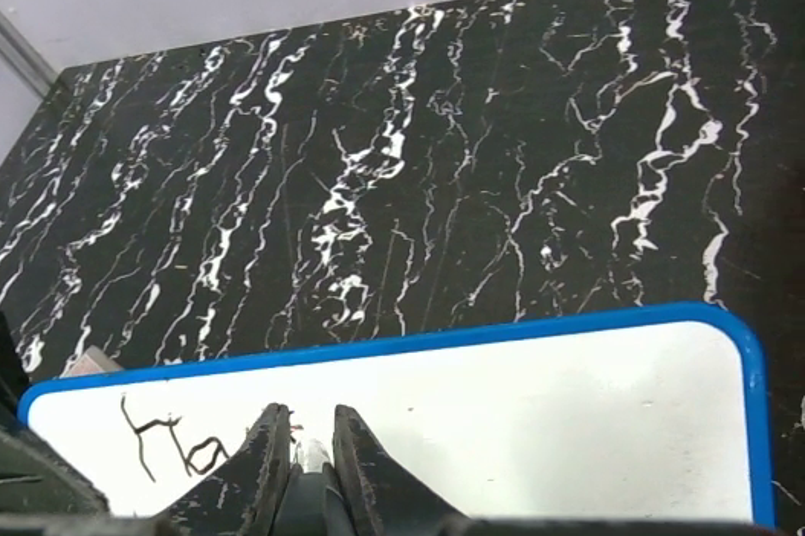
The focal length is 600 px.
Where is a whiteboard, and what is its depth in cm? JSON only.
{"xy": [627, 413], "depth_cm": 19.8}
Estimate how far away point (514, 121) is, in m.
0.45
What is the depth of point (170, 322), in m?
0.49
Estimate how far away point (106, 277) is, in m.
0.55
